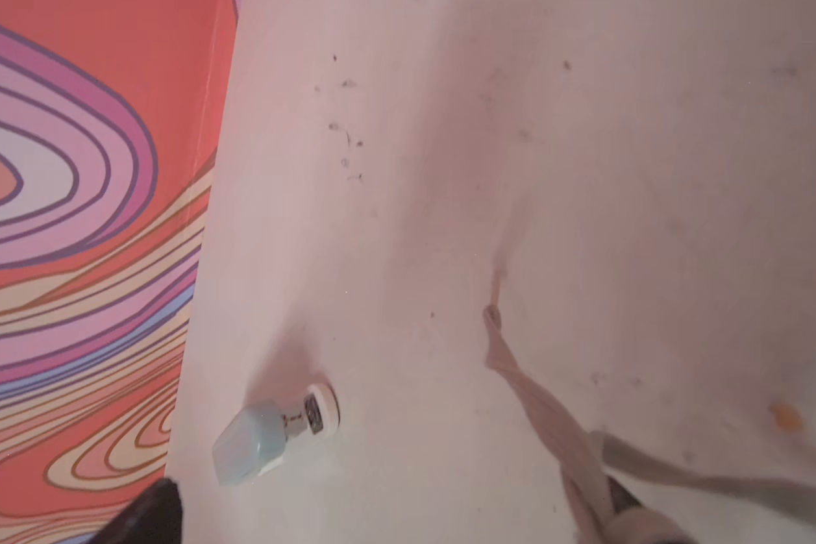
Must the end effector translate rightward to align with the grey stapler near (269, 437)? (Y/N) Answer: N
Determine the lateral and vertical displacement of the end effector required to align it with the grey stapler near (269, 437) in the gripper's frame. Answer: 0.065 m to the left, then 0.097 m down
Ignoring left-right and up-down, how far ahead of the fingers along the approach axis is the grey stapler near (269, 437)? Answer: approximately 0.103 m
